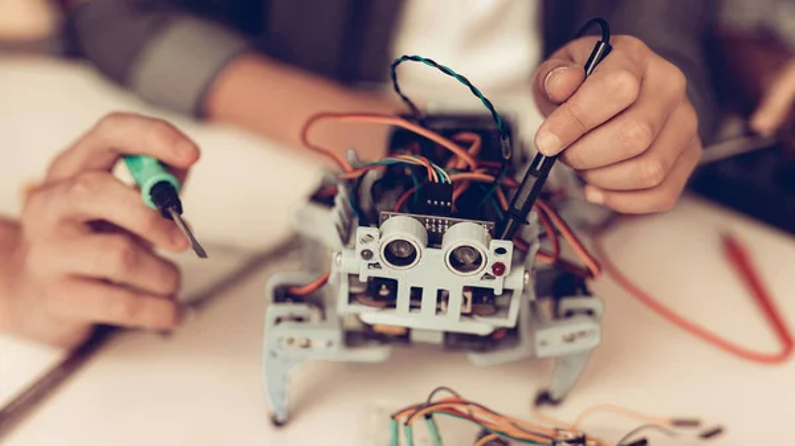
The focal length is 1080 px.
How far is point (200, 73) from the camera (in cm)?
65.2
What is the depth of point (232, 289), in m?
0.541
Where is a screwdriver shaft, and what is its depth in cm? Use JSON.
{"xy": [187, 233], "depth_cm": 44.1}
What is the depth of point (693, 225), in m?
0.601
